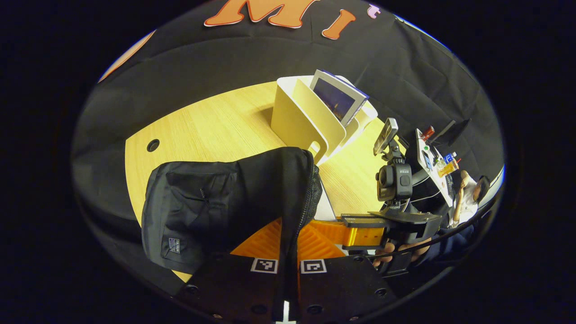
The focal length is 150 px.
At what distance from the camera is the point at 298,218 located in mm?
119

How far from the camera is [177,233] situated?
19.0cm

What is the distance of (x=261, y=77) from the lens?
51.1cm

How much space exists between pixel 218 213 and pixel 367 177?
45.6 centimetres

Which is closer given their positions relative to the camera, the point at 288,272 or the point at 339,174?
the point at 288,272

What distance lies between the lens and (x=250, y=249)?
0.277ft

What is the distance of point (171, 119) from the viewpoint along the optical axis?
0.385 meters

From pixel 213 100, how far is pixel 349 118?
1.614ft

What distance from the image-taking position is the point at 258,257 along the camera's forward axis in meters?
0.077

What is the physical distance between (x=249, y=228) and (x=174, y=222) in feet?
0.527

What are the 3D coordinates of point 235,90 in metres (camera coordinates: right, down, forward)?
(-0.217, -0.354, 0.504)

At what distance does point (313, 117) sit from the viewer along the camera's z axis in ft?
1.239

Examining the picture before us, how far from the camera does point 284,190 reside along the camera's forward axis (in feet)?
0.462

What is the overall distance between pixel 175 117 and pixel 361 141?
73.6 cm

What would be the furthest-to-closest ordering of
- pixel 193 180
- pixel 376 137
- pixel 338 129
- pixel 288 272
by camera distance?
pixel 376 137 → pixel 338 129 → pixel 193 180 → pixel 288 272

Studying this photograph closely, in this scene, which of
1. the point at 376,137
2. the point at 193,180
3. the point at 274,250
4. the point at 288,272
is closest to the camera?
the point at 288,272

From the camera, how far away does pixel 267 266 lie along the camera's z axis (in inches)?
2.49

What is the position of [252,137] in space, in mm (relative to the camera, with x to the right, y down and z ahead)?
(-104, -91, 411)

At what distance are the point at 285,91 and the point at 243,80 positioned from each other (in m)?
0.316

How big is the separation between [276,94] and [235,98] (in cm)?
25.7

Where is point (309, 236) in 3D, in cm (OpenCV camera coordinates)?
(1.9, 6.8, 10.5)

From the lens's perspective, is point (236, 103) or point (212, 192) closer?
point (212, 192)
